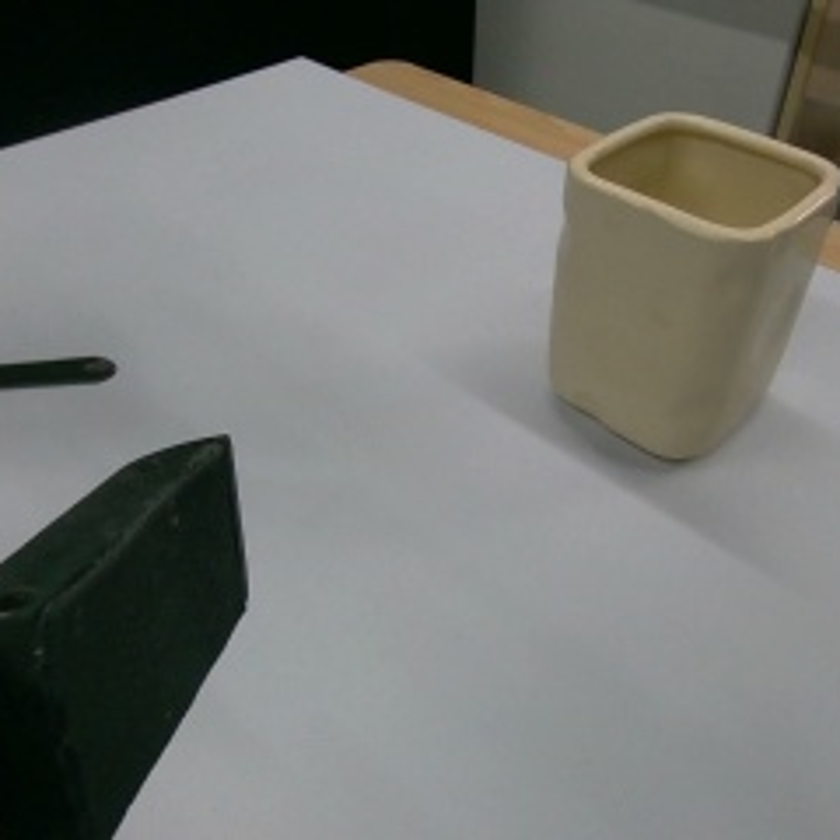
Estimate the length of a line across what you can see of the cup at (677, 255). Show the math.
Physical span ≈ 12.8 cm
Endpoints: (615, 430), (724, 124)
Span in the image = √((724 − 615)² + (430 − 124)²) = 325 px
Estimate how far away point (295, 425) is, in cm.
32.0
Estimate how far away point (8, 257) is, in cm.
40.4
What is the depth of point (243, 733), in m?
0.225
